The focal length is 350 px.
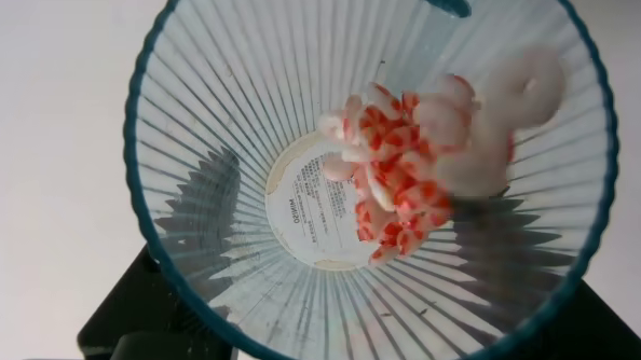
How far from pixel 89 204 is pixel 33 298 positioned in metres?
0.117

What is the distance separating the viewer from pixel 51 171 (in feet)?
0.948

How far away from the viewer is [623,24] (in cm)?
23.3

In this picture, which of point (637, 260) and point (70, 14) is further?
point (637, 260)

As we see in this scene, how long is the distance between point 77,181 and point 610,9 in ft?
1.370

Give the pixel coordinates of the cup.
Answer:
[295, 129]

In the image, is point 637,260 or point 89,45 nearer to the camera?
point 89,45

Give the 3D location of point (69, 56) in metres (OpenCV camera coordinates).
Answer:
(-0.200, -0.099, 0.269)

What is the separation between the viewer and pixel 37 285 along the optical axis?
313mm

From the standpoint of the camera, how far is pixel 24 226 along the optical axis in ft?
0.990

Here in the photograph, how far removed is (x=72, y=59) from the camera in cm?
27.0

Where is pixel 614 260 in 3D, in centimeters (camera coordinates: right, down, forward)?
(26.9, 7.4, 32.4)

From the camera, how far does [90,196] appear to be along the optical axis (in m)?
0.291

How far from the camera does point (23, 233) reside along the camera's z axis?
303 mm

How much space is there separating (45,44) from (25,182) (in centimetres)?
11.9

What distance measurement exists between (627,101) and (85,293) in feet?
1.513

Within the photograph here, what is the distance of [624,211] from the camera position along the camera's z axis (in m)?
0.294

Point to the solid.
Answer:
(413, 162)
